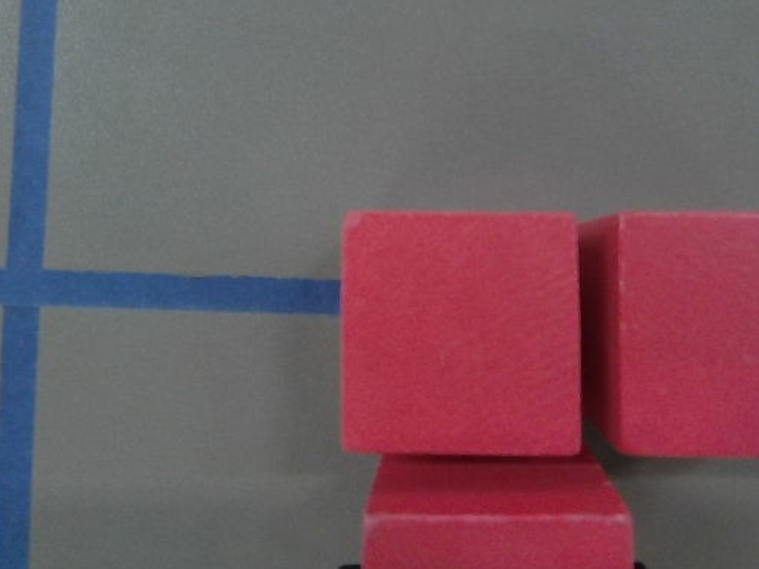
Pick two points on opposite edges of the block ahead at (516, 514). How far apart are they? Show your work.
True span: about 4.9 cm
Edges: (365, 514), (629, 514)
Span in the image = 629 - 365 = 264 px
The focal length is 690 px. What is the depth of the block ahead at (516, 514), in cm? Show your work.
Distance from the camera = focal length * true span / span in the image = 690 * 4.9 / 264 = 12.8 cm
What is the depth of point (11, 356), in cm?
19.0
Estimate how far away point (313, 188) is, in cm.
19.4
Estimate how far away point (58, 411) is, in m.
0.19
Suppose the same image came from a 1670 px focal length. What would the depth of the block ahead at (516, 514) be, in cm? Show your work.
Distance from the camera = focal length * true span / span in the image = 1670 * 4.9 / 264 = 31.0 cm
